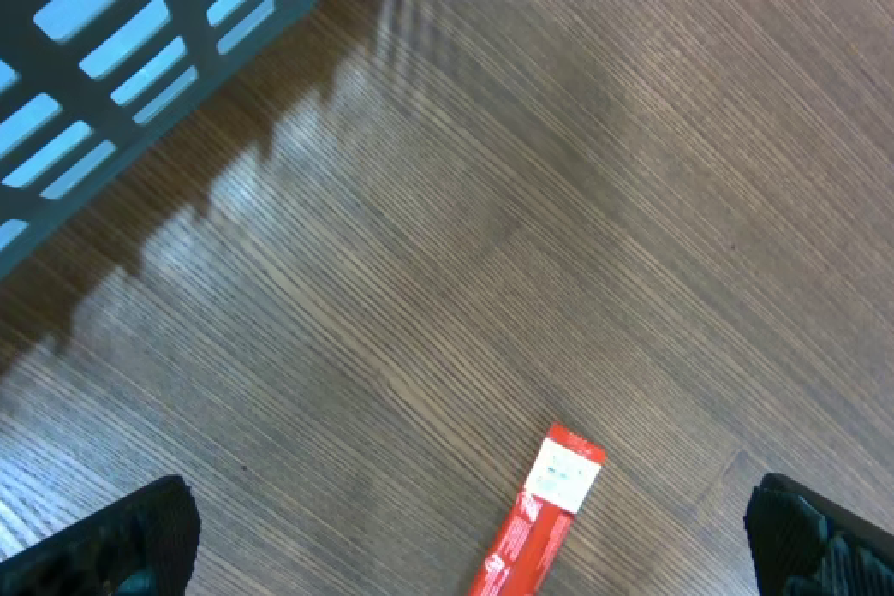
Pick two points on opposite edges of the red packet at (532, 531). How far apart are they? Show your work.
Real size ≈ 2.9 cm
Edges: (507, 519), (561, 546)
Apparent size = √((561 − 507)² + (546 − 519)²) = 60 px
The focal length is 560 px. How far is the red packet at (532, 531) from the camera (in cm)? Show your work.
Depth = focal length × real size / apparent size = 560 × 2.9 / 60 = 27.1 cm
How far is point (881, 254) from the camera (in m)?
0.307
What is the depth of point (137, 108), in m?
0.177
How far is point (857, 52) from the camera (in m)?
0.309
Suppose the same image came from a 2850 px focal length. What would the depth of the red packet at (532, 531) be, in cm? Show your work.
Depth = focal length × real size / apparent size = 2850 × 2.9 / 60 = 137.8 cm
